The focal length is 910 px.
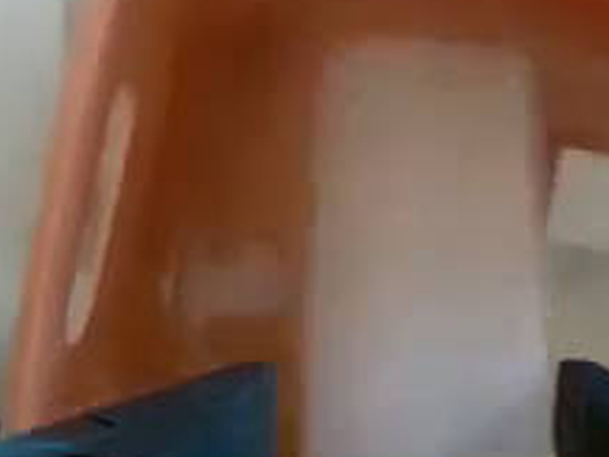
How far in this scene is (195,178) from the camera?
15.1 centimetres

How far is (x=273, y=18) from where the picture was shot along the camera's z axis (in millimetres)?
144

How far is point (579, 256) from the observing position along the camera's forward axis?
168mm

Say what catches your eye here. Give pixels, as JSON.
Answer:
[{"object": "pale tan block", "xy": [413, 295]}]

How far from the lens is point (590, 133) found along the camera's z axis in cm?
15.9

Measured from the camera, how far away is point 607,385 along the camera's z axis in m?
0.09
